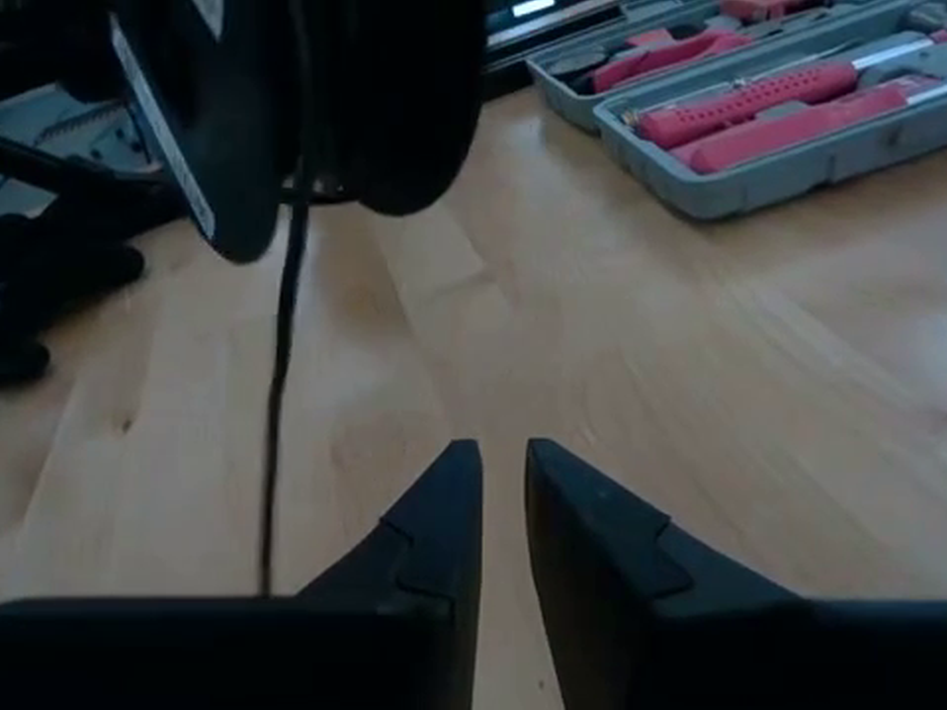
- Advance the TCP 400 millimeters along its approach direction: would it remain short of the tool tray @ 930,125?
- nope
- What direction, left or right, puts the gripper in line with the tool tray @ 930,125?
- right
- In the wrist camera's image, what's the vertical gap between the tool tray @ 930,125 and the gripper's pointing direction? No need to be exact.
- 52 millimeters up
